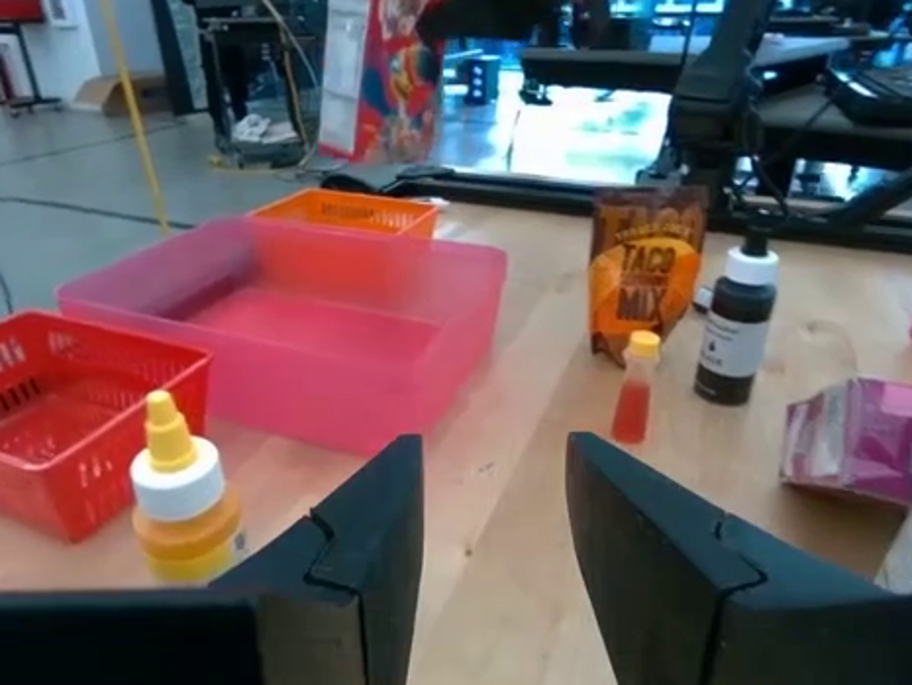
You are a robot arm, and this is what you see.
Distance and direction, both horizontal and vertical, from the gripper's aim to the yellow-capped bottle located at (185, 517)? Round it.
The move is 0.09 m left and 0.06 m down.
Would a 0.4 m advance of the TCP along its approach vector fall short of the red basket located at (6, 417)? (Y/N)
N
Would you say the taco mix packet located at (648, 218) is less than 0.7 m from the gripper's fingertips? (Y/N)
Y
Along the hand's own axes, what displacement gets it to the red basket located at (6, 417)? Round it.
The hand-frame displacement from the fingertips to the red basket located at (6, 417) is 0.27 m left, 0.12 m down and 0.25 m forward.
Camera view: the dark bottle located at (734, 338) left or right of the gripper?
Right, as far as I can tell.
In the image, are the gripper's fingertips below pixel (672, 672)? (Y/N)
N.
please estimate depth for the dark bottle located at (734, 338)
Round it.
Its depth is about 0.38 m.
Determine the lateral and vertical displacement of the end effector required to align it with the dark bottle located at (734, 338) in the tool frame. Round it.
The sideways and vertical offset from the gripper's axis to the dark bottle located at (734, 338) is 0.17 m right and 0.07 m down.
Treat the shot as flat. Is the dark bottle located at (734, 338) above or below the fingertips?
In the shot, the dark bottle located at (734, 338) is above the fingertips.
